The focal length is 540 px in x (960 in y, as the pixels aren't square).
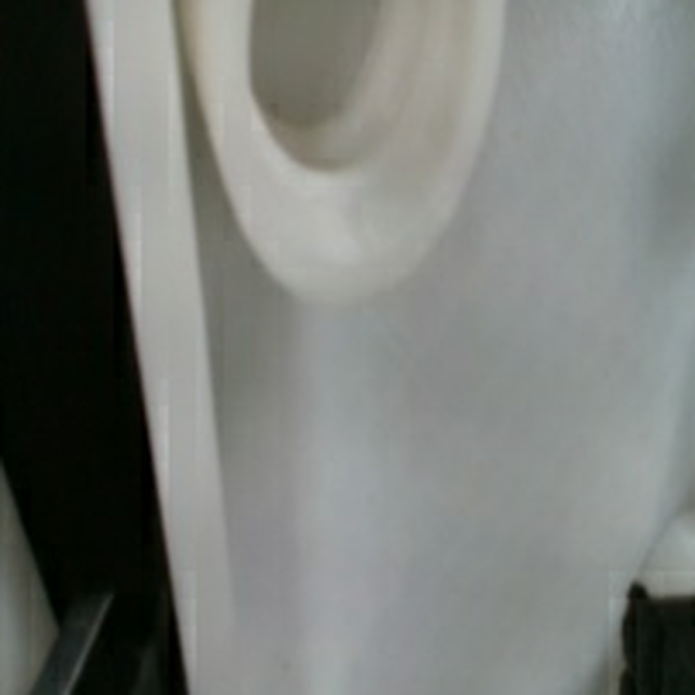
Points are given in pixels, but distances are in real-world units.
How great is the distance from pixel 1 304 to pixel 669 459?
0.160 m

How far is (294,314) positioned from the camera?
0.092 metres

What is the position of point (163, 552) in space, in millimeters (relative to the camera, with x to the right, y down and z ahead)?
(-31, 19, 92)

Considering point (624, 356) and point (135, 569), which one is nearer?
point (135, 569)

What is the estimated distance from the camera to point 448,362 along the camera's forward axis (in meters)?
0.110

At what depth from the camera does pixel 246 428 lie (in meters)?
0.095

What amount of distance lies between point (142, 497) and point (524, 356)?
0.257ft

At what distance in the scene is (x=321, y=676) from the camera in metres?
0.122

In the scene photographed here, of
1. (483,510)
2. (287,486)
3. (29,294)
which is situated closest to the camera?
(29,294)

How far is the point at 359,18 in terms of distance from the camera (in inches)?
3.21

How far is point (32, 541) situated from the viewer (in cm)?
8.7

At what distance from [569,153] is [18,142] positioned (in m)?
0.093

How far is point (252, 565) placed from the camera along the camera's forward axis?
0.105 m

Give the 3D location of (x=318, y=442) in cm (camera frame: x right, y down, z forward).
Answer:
(-0.5, 1.0, 10.2)

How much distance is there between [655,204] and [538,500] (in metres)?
0.047

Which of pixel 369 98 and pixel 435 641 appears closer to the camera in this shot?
pixel 369 98

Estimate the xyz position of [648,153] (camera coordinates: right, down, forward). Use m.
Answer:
(0.065, -0.024, 0.115)

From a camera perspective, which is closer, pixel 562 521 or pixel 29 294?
pixel 29 294

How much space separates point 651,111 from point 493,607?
7.6cm

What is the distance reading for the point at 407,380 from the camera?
0.350ft

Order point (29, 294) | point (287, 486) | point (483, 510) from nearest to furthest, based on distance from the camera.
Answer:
point (29, 294), point (287, 486), point (483, 510)

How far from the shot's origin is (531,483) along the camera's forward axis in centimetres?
13.2
